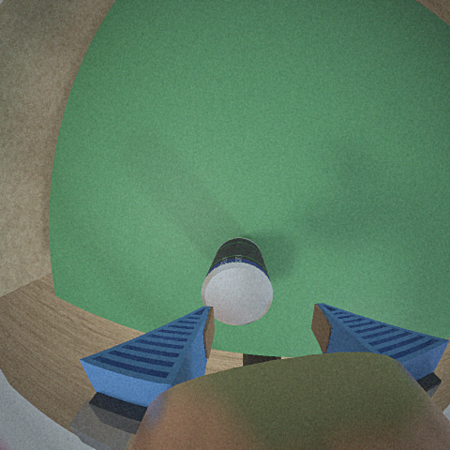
Prompt: whats the distance gripper tips -> the can
1) 0.257 metres
2) 0.087 metres
3) 0.149 metres
4) 0.050 metres
Response: 2)

Prompt: move needed by the fingertips to reach point <237, 239>, gripper frame
[metres]
Response: left 0.018 metres, up 0.004 metres and forward 0.185 metres

Prompt: Where do I need to move, side to side and up and down, to be pointing at point <183, 141>?
1) left 0.097 metres and down 0.143 metres
2) right 0.097 metres and up 0.143 metres
3) left 0.097 metres and up 0.143 metres
4) right 0.097 metres and down 0.143 metres
Response: 3)

